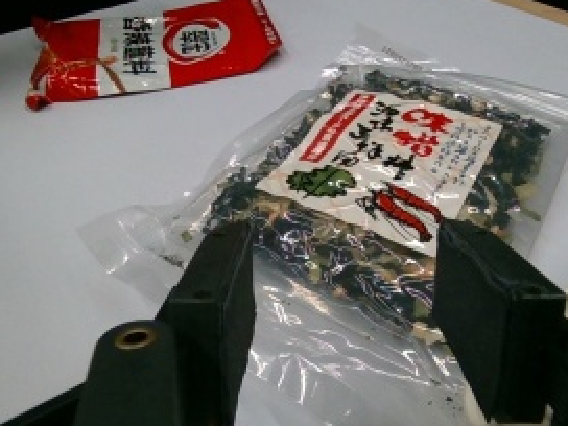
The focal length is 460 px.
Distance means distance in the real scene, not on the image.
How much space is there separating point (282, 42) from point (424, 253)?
11.18 inches

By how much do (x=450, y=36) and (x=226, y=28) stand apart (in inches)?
8.17

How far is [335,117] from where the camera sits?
0.281 meters

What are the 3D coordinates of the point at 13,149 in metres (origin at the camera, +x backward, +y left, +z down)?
(-0.334, 0.193, -0.045)

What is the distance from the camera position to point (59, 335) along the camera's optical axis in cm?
21.7

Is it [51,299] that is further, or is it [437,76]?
[437,76]

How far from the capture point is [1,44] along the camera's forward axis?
18.43 inches

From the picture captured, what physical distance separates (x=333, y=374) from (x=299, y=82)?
0.832 ft

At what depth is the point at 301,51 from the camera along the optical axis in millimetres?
403

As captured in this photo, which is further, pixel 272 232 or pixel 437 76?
pixel 437 76

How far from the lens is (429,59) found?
0.354 metres

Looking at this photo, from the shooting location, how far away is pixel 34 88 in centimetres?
37.2

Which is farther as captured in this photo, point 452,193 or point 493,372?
point 452,193

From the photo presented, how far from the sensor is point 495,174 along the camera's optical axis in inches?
9.31

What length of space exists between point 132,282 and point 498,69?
309 millimetres

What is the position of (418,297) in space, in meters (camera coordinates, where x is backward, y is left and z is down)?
(-0.191, -0.058, 0.036)

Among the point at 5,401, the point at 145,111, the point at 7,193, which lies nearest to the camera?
the point at 5,401

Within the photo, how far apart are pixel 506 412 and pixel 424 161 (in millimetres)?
186

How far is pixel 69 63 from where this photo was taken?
385 mm

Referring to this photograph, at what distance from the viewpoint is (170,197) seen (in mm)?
280

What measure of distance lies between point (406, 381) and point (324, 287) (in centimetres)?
5.4

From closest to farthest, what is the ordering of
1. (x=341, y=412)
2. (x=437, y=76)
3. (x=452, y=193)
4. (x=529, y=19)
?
1. (x=341, y=412)
2. (x=452, y=193)
3. (x=437, y=76)
4. (x=529, y=19)

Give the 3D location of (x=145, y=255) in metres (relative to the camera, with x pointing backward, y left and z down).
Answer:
(-0.228, 0.068, 0.021)
